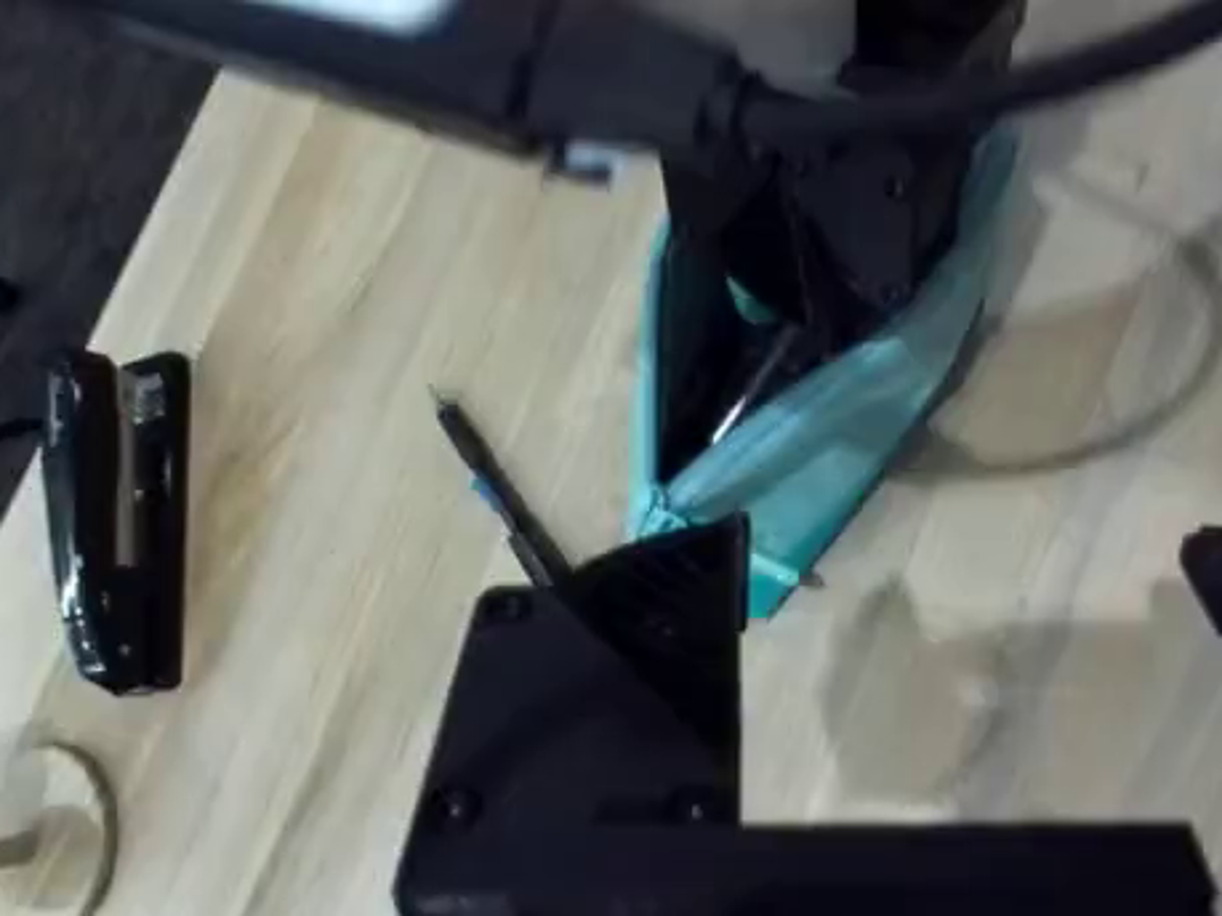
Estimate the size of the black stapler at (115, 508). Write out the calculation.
True span ≈ 16.8 cm
Edge pixels: (115, 366), (115, 693)
Span in the image = 693 - 366 = 327 px
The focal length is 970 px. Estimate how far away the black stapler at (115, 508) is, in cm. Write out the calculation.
Distance = focal length × true span / span in the image = 970 × 16.8 / 327 = 49.8 cm
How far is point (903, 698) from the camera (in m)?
0.384
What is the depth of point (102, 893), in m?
0.487
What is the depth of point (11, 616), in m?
0.551
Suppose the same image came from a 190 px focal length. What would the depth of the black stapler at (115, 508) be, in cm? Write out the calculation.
Distance = focal length × true span / span in the image = 190 × 16.8 / 327 = 9.8 cm
